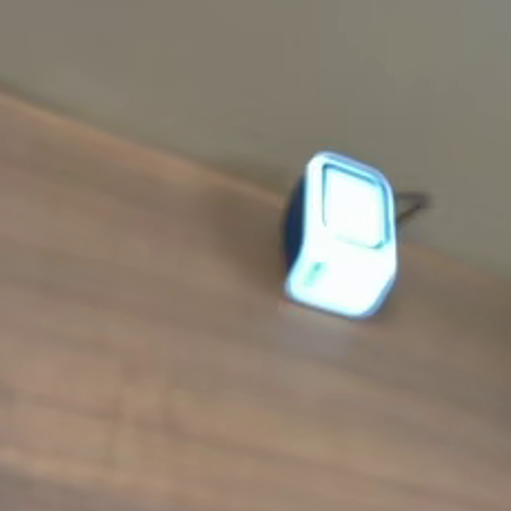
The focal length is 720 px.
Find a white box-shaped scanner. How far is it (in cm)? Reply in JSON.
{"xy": [341, 236], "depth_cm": 62.9}
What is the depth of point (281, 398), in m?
0.543
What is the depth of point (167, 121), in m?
0.710
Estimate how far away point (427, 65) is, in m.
0.686
